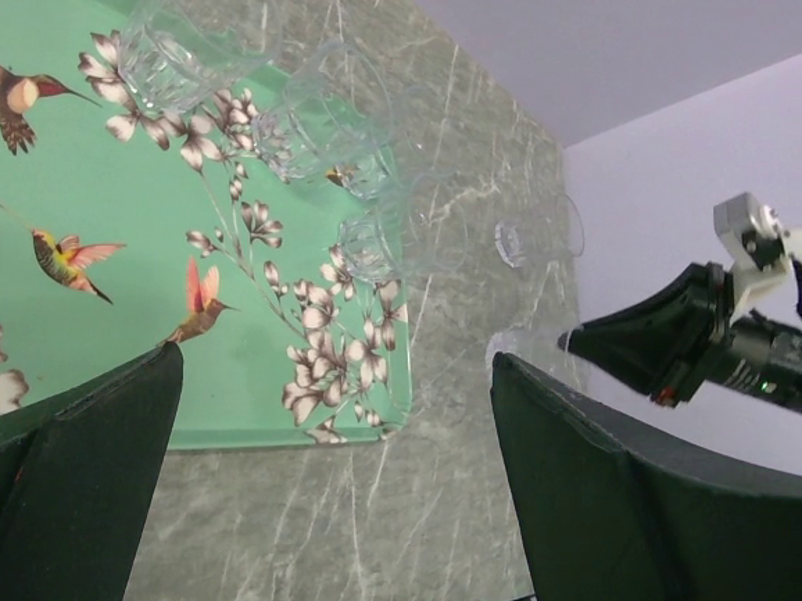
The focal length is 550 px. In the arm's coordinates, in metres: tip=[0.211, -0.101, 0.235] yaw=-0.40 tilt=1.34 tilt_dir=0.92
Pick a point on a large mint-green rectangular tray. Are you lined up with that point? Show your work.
Large mint-green rectangular tray: at (269, 381)
Spot straight below the gripper: (48, 421)
Gap right in the image ≈ 0.146 m
Gap up in the image ≈ 0.045 m
Image right, in the arm's axes = (cos(yaw), sin(yaw)) = (cos(-0.40), sin(-0.40)) = (0.921, -0.389)
Image up, in the arm's axes = (-sin(yaw), cos(yaw)) = (0.389, 0.921)
Move = gap right × image right + gap up × image up = 0.146 × (0.921, -0.389) + 0.045 × (0.389, 0.921) = (0.152, -0.015) m
Goal = tip + move = (0.211, -0.101) + (0.152, -0.015) = (0.363, -0.116) m
Distance to move = √(0.152² + (-0.015)²) = 0.153 m
Lined up (within 0.02 m)? 0.153 ≥ 0.02, so no
